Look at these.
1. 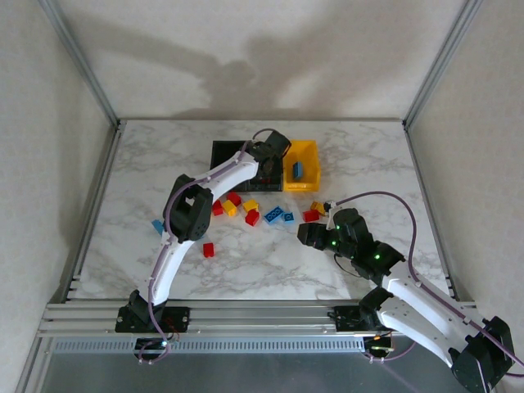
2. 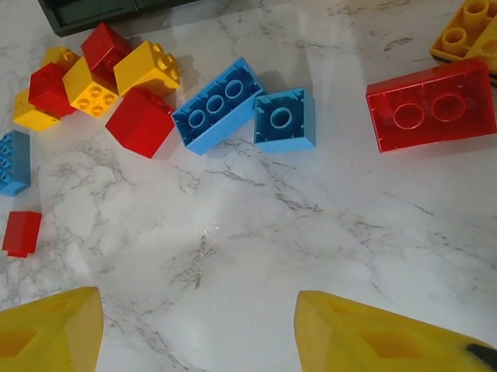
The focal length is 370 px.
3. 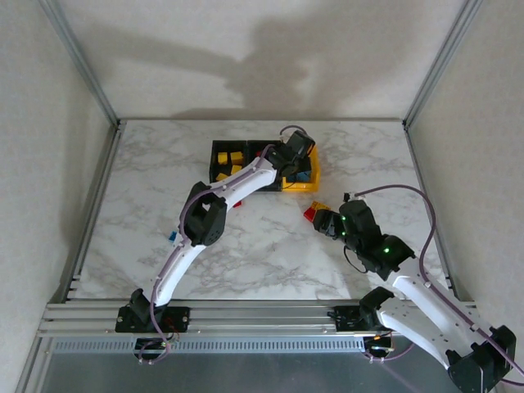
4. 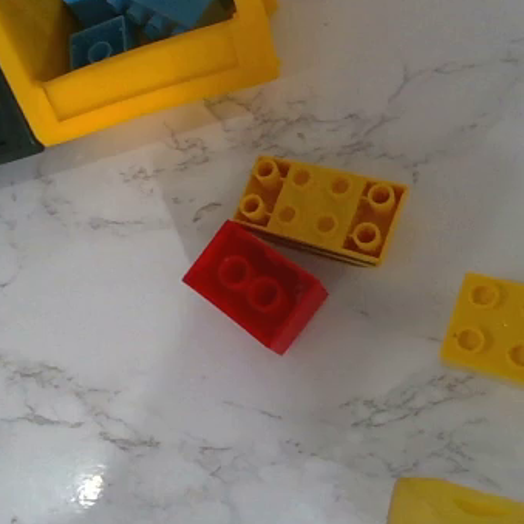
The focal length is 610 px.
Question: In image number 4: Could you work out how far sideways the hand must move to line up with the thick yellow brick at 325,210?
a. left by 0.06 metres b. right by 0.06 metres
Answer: b. right by 0.06 metres

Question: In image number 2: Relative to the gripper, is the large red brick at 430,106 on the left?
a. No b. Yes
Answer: a. No

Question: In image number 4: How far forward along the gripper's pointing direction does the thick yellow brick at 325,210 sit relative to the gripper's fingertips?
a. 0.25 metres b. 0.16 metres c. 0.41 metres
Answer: b. 0.16 metres

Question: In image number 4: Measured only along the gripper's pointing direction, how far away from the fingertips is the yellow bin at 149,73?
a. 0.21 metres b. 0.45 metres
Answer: a. 0.21 metres

